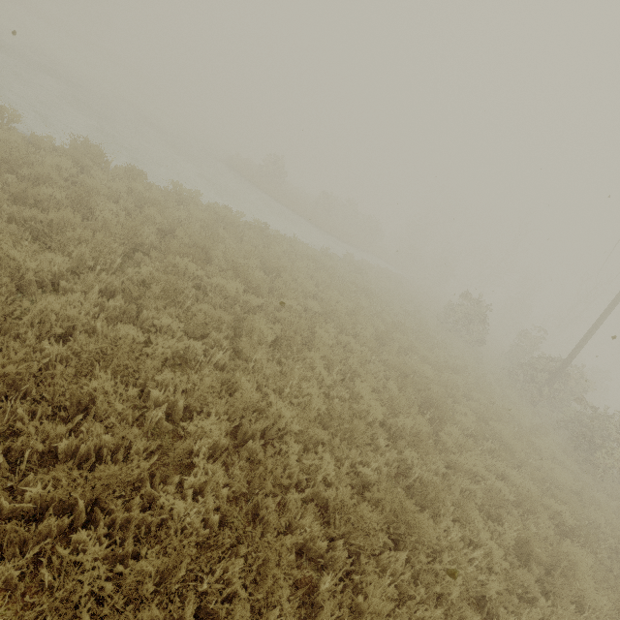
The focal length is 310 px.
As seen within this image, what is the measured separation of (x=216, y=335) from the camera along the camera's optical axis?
221 inches

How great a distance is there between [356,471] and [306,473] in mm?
1171

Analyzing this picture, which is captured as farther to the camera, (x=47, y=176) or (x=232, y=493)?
(x=47, y=176)

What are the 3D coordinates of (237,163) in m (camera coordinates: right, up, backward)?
(-6.81, 13.85, -29.25)

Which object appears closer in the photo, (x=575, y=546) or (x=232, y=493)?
(x=232, y=493)

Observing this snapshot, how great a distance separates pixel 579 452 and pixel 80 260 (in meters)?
17.7

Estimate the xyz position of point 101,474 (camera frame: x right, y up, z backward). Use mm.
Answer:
(-1745, -1373, -2592)

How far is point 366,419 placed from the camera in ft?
19.3

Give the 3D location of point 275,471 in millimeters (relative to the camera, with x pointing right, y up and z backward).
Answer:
(-419, -1963, -3773)

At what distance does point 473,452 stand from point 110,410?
6.91 m

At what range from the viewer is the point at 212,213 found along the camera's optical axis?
1102 centimetres

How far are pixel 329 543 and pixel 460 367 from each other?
10341 millimetres

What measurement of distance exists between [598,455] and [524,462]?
184 inches

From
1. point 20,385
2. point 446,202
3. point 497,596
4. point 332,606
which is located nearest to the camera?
point 332,606

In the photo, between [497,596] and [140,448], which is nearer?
[140,448]

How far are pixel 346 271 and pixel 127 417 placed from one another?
12849mm

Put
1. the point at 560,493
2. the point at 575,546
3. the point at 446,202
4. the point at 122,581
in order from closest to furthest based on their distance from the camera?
the point at 122,581 < the point at 575,546 < the point at 560,493 < the point at 446,202

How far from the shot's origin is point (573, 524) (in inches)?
269

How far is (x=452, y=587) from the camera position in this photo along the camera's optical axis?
3.80m

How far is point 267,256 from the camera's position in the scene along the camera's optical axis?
10.9 metres

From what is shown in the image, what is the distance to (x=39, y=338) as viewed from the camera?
3932mm

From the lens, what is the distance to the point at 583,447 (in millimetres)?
12430

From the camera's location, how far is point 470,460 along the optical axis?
6.37 metres
